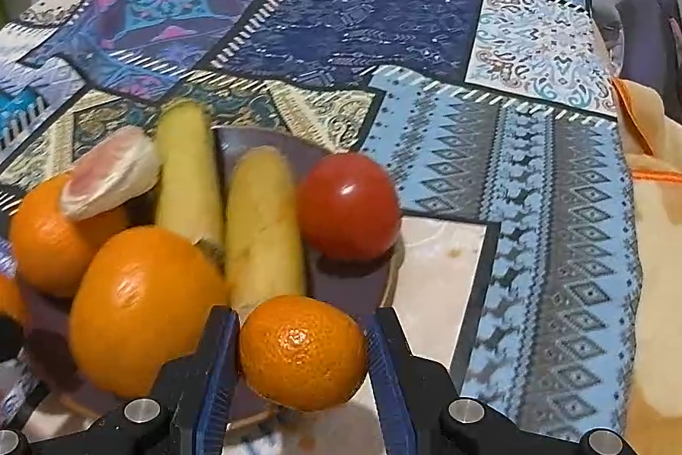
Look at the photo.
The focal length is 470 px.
| the tomato at (348, 203) grasp width | 0.04 m. |
| the brown plate observed depth | 0.20 m. |
| range the brown plate at (356, 289) to the tomato at (348, 203) | 0.04 m. |
